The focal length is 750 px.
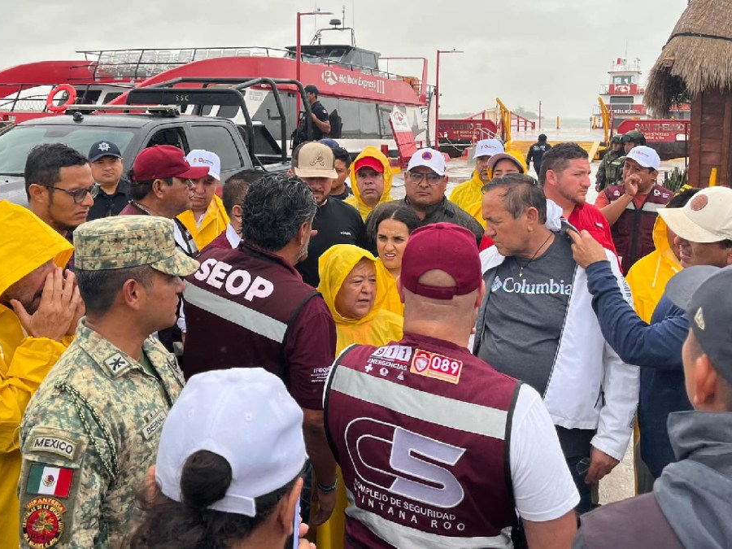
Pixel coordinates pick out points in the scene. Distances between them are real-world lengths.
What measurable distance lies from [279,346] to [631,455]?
11.2 feet

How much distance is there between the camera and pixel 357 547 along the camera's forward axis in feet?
7.41

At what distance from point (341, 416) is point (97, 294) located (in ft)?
2.51

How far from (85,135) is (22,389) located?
16.8 ft

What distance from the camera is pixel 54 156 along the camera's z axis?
389 centimetres

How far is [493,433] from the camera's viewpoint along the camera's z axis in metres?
1.91

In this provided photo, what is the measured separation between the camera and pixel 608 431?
299cm

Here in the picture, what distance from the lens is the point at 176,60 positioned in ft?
51.3

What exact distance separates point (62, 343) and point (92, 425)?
2.32ft

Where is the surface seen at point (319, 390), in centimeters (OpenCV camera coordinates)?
(-17, 42, 274)

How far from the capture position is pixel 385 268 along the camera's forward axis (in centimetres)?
412

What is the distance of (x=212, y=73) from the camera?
14.8 metres

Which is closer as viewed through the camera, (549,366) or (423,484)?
(423,484)

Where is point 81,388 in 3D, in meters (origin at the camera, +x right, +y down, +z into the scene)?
(-0.72, 0.29, 1.92)

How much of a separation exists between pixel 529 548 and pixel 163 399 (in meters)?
1.10

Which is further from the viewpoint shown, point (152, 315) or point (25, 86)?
point (25, 86)

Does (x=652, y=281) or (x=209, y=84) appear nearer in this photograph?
(x=652, y=281)

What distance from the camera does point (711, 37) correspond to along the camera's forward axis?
7525mm

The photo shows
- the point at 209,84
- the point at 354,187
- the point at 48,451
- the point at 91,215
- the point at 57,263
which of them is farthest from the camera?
the point at 209,84

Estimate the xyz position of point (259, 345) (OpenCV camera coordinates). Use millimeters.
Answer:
(-396, 262, 2788)

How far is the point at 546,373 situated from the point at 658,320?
482mm

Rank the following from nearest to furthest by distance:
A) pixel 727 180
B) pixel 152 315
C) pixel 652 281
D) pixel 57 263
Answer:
pixel 152 315, pixel 57 263, pixel 652 281, pixel 727 180

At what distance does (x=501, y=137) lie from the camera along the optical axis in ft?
96.4
